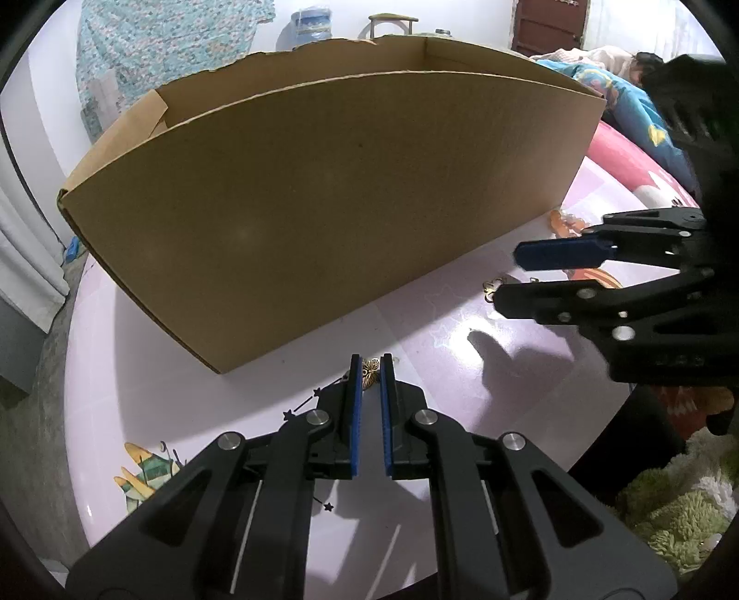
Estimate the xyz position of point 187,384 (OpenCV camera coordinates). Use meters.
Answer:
(-0.097, 0.047, 0.120)

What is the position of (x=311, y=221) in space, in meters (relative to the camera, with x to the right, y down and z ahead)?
(-0.019, -0.023, 0.086)

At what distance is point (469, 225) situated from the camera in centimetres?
14.3

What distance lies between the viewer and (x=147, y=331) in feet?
0.45

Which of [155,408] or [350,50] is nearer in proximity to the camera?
[155,408]

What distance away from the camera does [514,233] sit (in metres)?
0.18

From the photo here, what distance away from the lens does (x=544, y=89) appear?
83 millimetres

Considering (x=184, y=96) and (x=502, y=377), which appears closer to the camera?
(x=502, y=377)

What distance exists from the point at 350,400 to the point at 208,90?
0.868 ft

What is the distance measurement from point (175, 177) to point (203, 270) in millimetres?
33

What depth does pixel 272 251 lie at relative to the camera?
8.7 cm

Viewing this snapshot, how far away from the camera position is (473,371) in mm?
129

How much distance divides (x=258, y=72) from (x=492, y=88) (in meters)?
0.22

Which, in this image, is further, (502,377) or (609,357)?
(502,377)

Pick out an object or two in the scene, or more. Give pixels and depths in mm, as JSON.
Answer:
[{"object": "pink table", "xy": [139, 383], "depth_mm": 116}, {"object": "small gold charm", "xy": [370, 368], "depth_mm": 130}]

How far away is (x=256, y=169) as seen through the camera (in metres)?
0.06

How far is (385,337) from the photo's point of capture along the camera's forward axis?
0.458ft

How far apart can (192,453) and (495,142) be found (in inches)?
7.74
